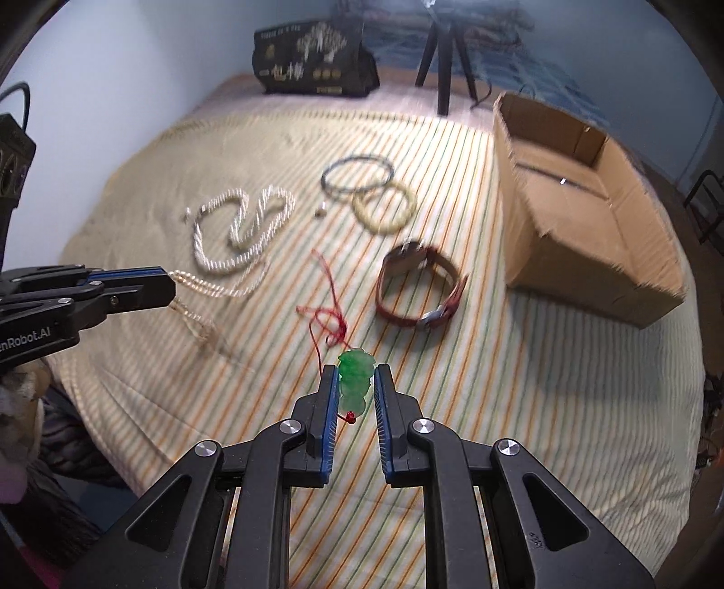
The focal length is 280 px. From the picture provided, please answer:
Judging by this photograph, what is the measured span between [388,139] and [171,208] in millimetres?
270

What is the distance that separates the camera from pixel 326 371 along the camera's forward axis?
113 millimetres

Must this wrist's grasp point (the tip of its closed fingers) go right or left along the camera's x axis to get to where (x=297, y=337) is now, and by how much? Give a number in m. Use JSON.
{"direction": "left", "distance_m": 0.041}

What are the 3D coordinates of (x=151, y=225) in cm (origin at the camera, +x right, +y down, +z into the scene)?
(-24.7, -9.1, 26.2)

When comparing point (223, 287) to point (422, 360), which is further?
point (223, 287)

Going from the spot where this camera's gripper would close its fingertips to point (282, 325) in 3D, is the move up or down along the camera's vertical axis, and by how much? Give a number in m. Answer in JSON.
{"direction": "up", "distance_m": 0.020}

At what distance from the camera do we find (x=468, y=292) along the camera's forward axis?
0.19 meters

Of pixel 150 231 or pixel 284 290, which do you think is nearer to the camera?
pixel 284 290

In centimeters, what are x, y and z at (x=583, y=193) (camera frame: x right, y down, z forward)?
(25.8, -12.2, 22.0)

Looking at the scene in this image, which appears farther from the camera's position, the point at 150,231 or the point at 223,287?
the point at 150,231

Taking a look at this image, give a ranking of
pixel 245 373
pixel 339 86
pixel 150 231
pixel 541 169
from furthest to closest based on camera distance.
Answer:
pixel 339 86 > pixel 150 231 > pixel 541 169 > pixel 245 373

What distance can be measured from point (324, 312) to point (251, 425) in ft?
0.30

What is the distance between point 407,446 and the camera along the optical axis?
0.242ft

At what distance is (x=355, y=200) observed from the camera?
0.23 meters

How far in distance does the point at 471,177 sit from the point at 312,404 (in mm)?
253

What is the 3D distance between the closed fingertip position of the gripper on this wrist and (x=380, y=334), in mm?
55

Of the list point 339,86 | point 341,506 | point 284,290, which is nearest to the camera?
point 341,506

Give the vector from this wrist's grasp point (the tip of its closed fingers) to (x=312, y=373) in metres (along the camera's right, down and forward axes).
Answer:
(-0.029, 0.009, 0.043)

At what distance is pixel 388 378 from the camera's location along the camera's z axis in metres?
0.11

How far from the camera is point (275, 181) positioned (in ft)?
0.86

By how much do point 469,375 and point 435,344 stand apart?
30 millimetres

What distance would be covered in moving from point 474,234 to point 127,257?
1.207ft

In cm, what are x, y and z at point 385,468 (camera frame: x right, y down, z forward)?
(0.8, 4.8, 6.9)

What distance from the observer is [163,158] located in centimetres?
33.9

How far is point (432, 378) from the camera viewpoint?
16.2 centimetres

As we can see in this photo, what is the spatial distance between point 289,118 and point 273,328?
12.63 inches

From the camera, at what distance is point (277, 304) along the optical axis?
19.6cm
